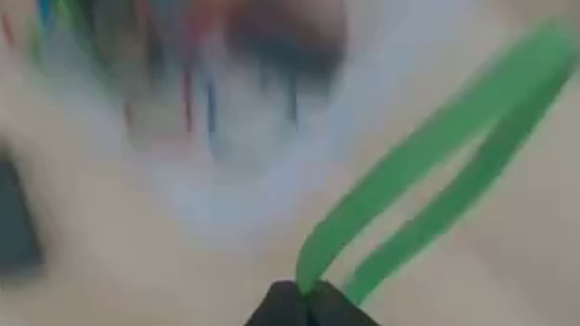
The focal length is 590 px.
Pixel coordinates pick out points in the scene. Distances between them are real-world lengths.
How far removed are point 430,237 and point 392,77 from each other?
0.070 meters

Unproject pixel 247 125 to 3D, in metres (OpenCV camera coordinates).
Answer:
(-0.019, -0.016, 0.258)

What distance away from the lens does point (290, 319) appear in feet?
0.296

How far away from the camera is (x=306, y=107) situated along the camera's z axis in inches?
10.29

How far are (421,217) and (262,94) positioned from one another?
8.6cm

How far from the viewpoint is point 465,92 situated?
0.875 feet

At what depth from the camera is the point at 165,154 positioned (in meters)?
0.256

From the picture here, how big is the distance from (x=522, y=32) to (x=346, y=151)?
0.091m

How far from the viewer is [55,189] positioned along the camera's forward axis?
0.254 meters

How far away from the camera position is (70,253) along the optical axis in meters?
0.250

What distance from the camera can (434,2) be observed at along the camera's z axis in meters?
0.272

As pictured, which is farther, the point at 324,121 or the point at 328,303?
the point at 324,121

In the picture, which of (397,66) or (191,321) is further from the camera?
(397,66)

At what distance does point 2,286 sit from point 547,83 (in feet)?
0.827

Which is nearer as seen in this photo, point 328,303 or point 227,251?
point 328,303

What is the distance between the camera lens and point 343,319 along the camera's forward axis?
91 mm

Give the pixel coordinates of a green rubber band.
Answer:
(440,163)

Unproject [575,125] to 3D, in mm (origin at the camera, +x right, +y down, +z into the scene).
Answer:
(120, -15, 266)
